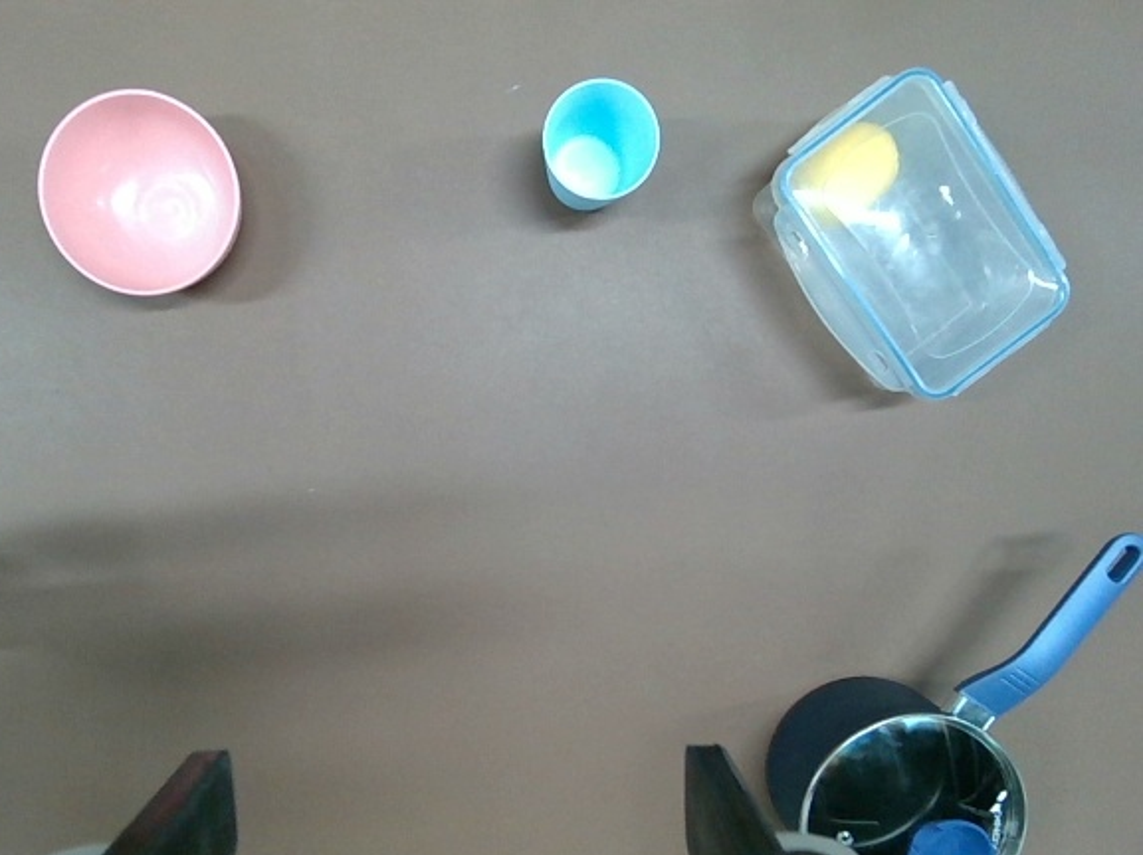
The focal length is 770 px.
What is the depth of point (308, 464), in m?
0.593
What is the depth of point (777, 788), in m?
0.617
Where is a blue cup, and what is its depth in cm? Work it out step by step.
Position in the image: (599, 127)
Edges: (591, 79), (611, 200)
Apparent size = sqrt((611 - 591)**2 + (200 - 79)**2) = 123 px
Actual size ~ 8.5 cm
Depth = focal length * actual size / apparent size = 770 * 8.5 / 123 = 53.2 cm
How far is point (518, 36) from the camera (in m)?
0.557
